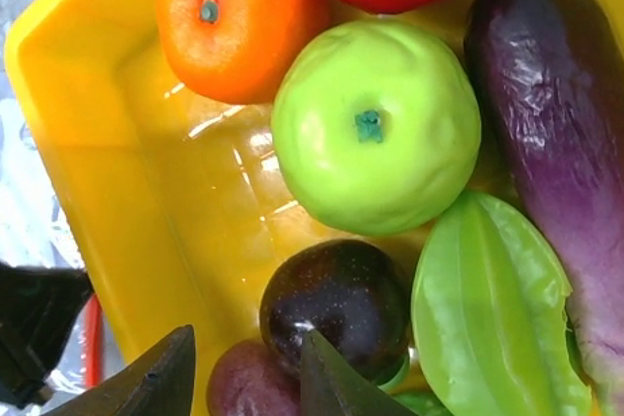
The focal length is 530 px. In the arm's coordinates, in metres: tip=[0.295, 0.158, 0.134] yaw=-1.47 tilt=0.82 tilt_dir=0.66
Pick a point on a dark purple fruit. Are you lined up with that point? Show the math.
Dark purple fruit: at (338, 288)
Spot straight below the gripper: (338, 292)
Offset right in the picture: about 0.000 m
Offset up in the picture: about 0.001 m
Picture right, in the arm's axes = (cos(yaw), sin(yaw)) = (cos(-1.47), sin(-1.47)) = (0.101, -0.995)
Picture up, in the arm's axes = (-sin(yaw), cos(yaw)) = (0.995, 0.101)
Move = offset right * picture right + offset up * picture up = 0.000 * (0.101, -0.995) + 0.001 * (0.995, 0.101) = (0.001, 0.000) m
Target = tip + move = (0.295, 0.158) + (0.001, 0.000) = (0.296, 0.158) m
Distance to move = sqrt(0.001^2 + 0.000^2) = 0.001 m
Lined up (within 0.02 m)? 0.001 < 0.02, so yes
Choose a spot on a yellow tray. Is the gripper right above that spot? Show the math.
Yellow tray: at (186, 218)
Spot straight below the gripper: (338, 292)
Offset right in the picture: about -0.112 m
Offset up in the picture: about 0.019 m
Picture right, in the arm's axes = (cos(yaw), sin(yaw)) = (cos(-1.47), sin(-1.47)) = (0.101, -0.995)
Picture up, in the arm's axes = (-sin(yaw), cos(yaw)) = (0.995, 0.101)
Move = offset right * picture right + offset up * picture up = -0.112 * (0.101, -0.995) + 0.019 * (0.995, 0.101) = (0.008, 0.113) m
Target = tip + move = (0.295, 0.158) + (0.008, 0.113) = (0.303, 0.271) m
Distance to move = sqrt(0.008^2 + 0.113^2) = 0.113 m
Lined up (within 0.02 m)? 0.113 >= 0.02, so no
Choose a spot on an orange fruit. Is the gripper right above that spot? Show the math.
Orange fruit: at (236, 15)
Spot straight below the gripper: (338, 292)
Offset right in the picture: about -0.043 m
Offset up in the picture: about 0.106 m
Picture right, in the arm's axes = (cos(yaw), sin(yaw)) = (cos(-1.47), sin(-1.47)) = (0.101, -0.995)
Picture up, in the arm's axes = (-sin(yaw), cos(yaw)) = (0.995, 0.101)
Move = offset right * picture right + offset up * picture up = -0.043 * (0.101, -0.995) + 0.106 * (0.995, 0.101) = (0.101, 0.053) m
Target = tip + move = (0.295, 0.158) + (0.101, 0.053) = (0.396, 0.211) m
Distance to move = sqrt(0.101^2 + 0.053^2) = 0.114 m
Lined up (within 0.02 m)? 0.114 >= 0.02, so no
